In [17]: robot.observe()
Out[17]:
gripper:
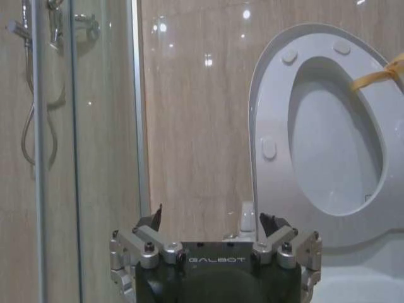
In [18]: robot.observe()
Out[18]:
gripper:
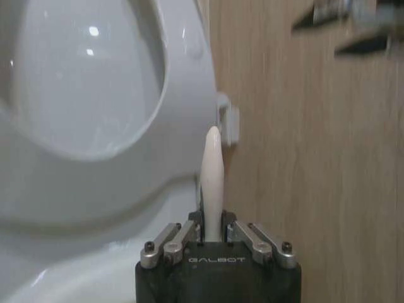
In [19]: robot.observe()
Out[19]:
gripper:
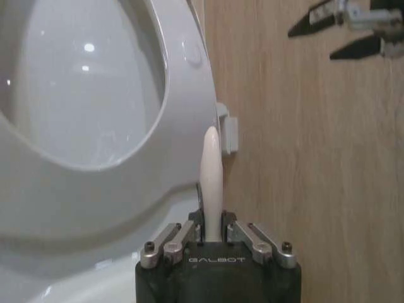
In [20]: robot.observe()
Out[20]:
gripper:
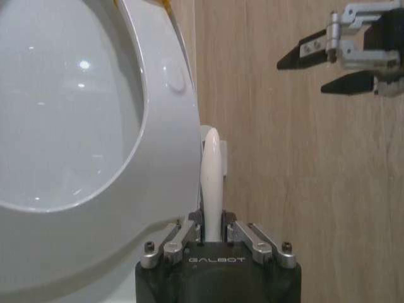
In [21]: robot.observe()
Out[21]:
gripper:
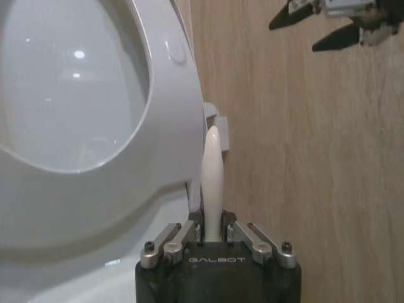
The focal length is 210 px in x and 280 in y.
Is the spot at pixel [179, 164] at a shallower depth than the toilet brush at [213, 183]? nope
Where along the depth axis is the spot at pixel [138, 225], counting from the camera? 281 millimetres
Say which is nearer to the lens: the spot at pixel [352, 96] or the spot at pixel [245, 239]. the spot at pixel [245, 239]
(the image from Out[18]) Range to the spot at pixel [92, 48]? 312 millimetres
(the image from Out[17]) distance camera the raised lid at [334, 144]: 531 millimetres
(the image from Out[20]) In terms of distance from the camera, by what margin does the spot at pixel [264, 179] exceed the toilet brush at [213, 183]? 406 millimetres
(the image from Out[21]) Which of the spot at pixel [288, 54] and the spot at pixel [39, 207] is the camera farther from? the spot at pixel [288, 54]
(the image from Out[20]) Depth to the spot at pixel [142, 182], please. 242 millimetres
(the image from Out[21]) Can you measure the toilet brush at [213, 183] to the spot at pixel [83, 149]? 214 millimetres
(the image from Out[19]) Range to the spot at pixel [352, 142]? 449 millimetres
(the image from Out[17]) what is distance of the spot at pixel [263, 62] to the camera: 564 millimetres
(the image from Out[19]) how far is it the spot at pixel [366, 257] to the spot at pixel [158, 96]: 503 millimetres
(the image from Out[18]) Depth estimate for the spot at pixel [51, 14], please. 285 millimetres
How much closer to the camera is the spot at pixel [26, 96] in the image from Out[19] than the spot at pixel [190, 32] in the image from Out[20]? 512 millimetres
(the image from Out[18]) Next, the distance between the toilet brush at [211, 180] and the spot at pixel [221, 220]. 29 millimetres
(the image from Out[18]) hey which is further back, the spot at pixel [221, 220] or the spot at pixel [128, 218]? the spot at pixel [128, 218]
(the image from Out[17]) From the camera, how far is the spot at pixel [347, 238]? 437 millimetres
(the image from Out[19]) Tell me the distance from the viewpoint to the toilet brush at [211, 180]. 185 millimetres
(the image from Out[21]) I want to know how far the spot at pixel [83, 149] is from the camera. 292 millimetres
